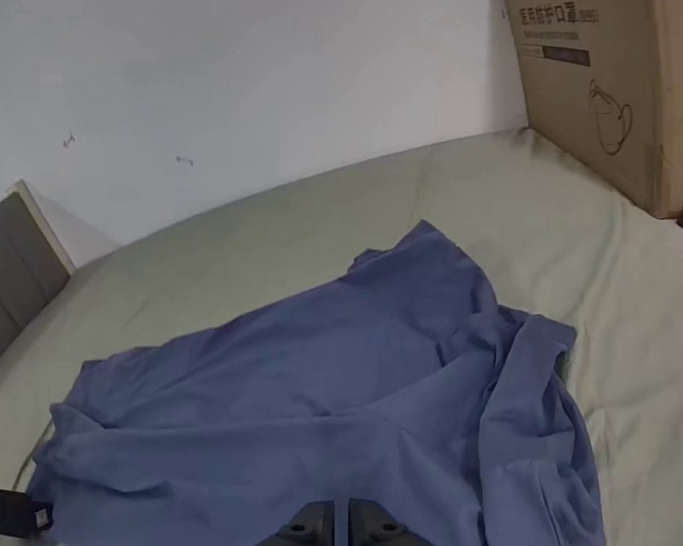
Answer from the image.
camera-to-spot at (x=527, y=290) distance = 423mm.
3D dist the spot at (x=494, y=184) to the spot at (x=401, y=29) = 504mm.
farther from lens, the spot at (x=658, y=469) or the spot at (x=494, y=184) = The spot at (x=494, y=184).
estimated depth of the spot at (x=438, y=453) = 279mm.
depth of the spot at (x=361, y=20) = 897mm.
the spot at (x=34, y=83) depth = 947mm.
the spot at (x=401, y=29) depth (from camera) = 905mm.
est. distance the spot at (x=34, y=83) to the spot at (x=527, y=290) = 1396mm.
